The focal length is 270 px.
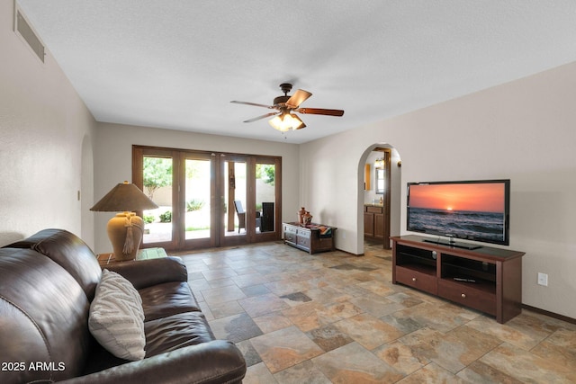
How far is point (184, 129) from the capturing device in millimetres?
5277

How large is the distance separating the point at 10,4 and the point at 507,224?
422 centimetres

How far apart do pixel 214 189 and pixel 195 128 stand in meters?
1.34

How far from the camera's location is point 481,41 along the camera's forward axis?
7.11 ft

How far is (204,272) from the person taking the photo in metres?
4.11

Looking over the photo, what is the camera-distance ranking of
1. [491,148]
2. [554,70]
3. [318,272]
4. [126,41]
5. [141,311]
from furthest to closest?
1. [318,272]
2. [491,148]
3. [554,70]
4. [126,41]
5. [141,311]

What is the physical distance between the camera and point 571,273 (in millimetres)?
2527

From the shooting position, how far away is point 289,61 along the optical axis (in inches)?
97.4

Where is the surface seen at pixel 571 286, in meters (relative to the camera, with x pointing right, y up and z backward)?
(2.68, -0.90, -2.53)

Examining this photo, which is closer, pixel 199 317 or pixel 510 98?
pixel 199 317

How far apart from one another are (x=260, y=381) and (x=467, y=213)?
263 centimetres

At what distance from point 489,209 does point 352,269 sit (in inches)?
83.3

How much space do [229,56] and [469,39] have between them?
2.00 meters

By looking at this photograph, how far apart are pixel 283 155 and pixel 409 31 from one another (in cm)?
467

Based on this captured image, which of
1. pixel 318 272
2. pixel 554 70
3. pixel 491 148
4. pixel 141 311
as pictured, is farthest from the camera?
pixel 318 272

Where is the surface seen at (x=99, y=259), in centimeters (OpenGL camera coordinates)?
(-188, -67, -266)

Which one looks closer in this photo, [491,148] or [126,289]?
[126,289]

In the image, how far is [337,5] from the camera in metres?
1.76

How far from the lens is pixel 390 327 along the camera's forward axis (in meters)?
2.43

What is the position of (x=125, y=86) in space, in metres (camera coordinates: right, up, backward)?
(-1.90, 1.23, -3.13)

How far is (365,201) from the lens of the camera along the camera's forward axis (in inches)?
286

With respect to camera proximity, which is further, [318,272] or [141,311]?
[318,272]

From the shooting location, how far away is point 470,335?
7.54 feet
